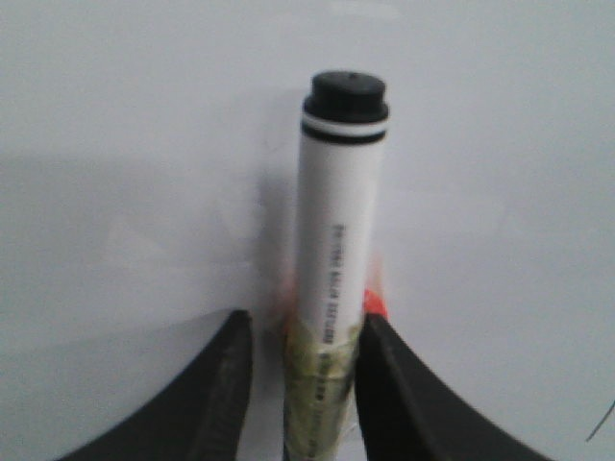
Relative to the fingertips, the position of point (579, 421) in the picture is lower.
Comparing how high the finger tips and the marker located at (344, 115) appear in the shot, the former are lower.
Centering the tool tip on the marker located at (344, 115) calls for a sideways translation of 0.6 centimeters to the right.
